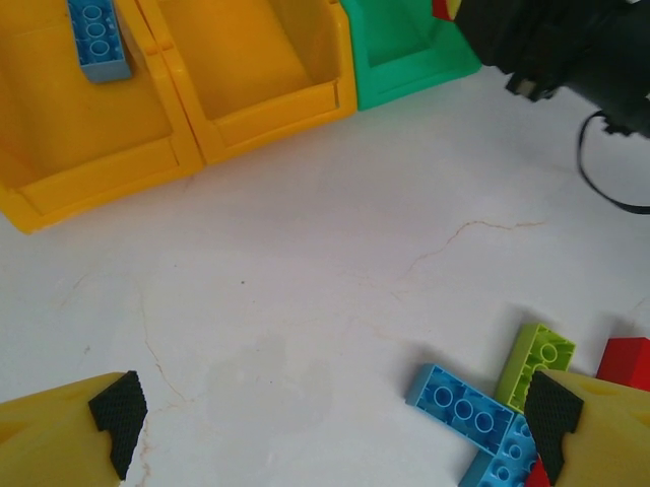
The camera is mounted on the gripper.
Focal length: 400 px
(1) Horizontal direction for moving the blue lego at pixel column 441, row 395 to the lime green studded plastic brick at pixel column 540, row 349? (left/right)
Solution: right
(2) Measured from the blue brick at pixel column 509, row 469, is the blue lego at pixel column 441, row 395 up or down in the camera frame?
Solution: up
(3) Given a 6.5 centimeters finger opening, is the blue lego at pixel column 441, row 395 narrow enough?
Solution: yes
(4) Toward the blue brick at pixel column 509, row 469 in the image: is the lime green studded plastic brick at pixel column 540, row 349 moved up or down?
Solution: down
